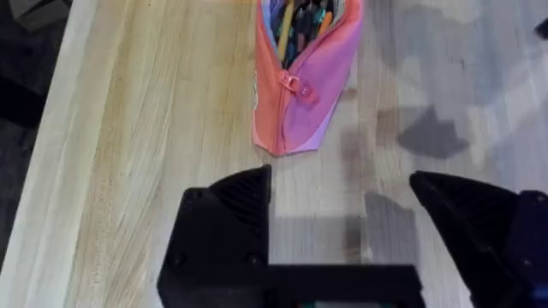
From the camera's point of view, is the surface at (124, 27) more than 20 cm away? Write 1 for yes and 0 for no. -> 1
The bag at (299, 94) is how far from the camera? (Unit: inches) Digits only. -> 11.4
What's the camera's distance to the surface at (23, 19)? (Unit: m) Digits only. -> 1.523
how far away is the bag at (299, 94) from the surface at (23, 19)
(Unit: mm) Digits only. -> 1852
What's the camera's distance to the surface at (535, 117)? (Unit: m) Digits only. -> 0.338
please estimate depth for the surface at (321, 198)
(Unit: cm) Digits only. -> 34.1
